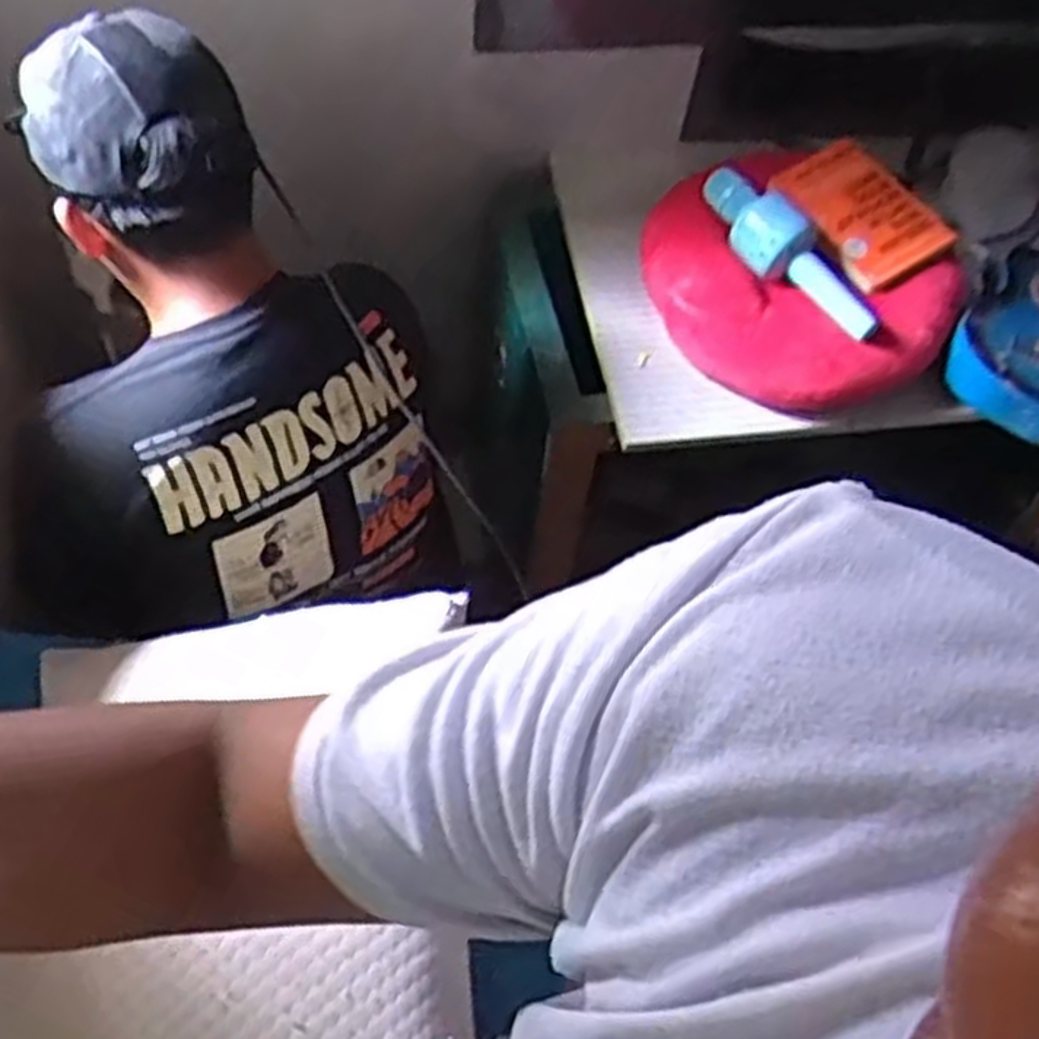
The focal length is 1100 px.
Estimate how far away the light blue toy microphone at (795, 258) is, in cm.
120.0
